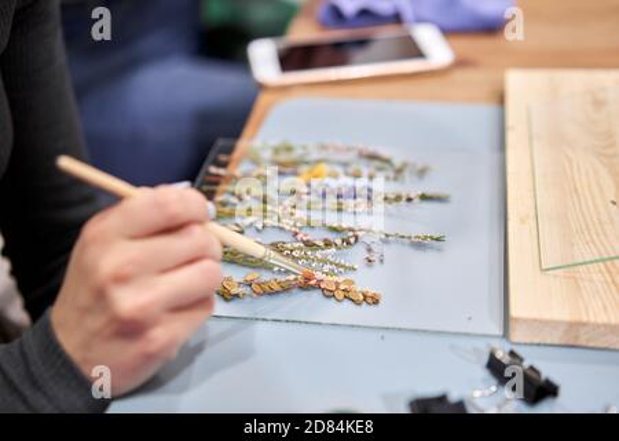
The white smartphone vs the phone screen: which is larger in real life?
the white smartphone
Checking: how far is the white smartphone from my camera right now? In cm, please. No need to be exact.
80 cm
